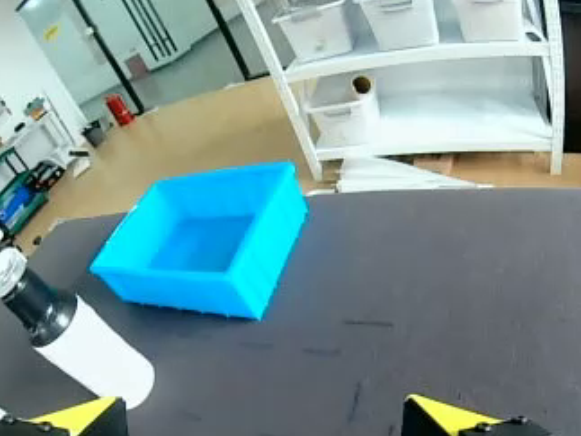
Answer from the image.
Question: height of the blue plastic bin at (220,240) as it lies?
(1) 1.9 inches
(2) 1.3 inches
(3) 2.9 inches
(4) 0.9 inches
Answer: (3) 2.9 inches

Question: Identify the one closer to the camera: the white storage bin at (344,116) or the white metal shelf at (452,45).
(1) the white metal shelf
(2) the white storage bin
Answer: (1) the white metal shelf

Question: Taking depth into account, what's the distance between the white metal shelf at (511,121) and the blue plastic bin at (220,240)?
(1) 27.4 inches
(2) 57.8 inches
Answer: (2) 57.8 inches

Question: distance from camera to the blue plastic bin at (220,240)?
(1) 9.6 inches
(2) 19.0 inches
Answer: (2) 19.0 inches

